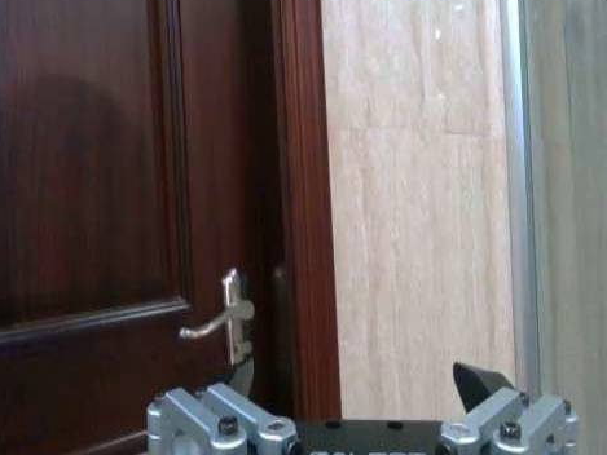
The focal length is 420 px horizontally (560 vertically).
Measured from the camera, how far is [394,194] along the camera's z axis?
0.746 meters

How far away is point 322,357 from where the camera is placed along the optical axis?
0.646 m

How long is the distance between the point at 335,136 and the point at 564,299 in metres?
0.705

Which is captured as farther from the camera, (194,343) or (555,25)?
(555,25)

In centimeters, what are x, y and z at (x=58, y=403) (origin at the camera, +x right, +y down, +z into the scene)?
(-33.8, 18.4, 60.1)

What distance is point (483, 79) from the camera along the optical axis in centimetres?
87.3

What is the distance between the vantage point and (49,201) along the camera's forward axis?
1.972 feet

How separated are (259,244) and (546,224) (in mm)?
700

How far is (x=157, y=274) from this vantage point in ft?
2.160

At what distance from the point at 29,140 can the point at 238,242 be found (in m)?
0.307

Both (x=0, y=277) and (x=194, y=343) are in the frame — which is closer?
(x=0, y=277)

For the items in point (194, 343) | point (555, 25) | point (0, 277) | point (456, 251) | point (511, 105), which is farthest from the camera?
point (555, 25)

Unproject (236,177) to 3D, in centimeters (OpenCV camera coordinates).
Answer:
(-11.1, -6.3, 71.0)

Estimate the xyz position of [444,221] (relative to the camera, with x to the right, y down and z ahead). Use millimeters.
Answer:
(276, -9, 805)

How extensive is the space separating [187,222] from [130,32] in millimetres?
227

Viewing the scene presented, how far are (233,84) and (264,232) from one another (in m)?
0.191

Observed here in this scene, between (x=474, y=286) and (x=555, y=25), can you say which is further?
(x=555, y=25)

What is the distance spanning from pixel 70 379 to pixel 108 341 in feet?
0.192

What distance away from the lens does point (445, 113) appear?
0.815 m

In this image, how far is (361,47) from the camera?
72.2 cm

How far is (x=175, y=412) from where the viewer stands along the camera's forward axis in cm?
15.3

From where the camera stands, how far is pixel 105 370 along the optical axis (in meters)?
0.626

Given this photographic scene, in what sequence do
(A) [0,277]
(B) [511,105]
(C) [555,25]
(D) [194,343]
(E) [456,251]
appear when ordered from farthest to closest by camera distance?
(C) [555,25], (B) [511,105], (E) [456,251], (D) [194,343], (A) [0,277]
